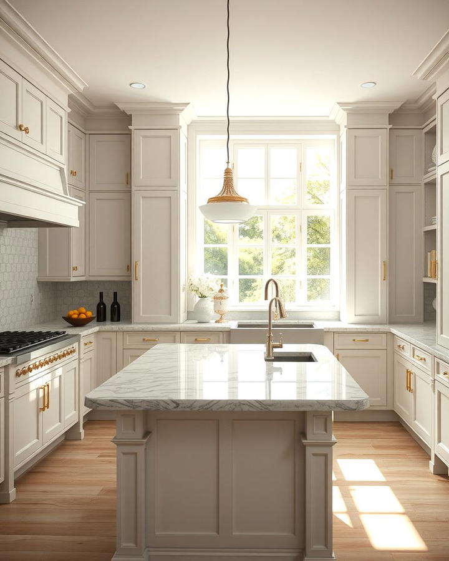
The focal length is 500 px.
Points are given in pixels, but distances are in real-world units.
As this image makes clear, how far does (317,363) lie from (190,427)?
869 millimetres

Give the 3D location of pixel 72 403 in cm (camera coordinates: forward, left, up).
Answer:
(409, 124, -101)

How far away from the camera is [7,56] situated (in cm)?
321

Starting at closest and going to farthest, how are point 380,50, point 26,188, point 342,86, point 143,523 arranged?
point 143,523
point 26,188
point 380,50
point 342,86

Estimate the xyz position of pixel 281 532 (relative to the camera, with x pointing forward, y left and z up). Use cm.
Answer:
(230, -26, -116)

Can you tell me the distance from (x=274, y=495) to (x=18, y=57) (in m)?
3.15

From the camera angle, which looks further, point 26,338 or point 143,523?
point 26,338

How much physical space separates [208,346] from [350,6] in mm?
2309

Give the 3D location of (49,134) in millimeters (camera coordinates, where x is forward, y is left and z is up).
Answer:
(3863, 1352, 1125)

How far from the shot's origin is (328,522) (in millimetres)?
2197

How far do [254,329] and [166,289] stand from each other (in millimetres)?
953

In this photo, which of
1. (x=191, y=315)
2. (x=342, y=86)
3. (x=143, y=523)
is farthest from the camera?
(x=191, y=315)

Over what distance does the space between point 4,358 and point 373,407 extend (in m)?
3.25

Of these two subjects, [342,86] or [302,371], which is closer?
[302,371]

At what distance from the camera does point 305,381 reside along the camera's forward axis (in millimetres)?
2354

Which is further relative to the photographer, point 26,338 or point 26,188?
point 26,338

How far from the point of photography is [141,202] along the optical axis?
15.8ft

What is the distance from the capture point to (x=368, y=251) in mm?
4883

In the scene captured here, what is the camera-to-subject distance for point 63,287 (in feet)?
17.2

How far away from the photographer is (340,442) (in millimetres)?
4141

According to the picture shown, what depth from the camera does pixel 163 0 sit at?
2947mm

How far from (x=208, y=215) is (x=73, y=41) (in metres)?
1.82

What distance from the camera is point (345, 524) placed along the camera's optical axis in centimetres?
279
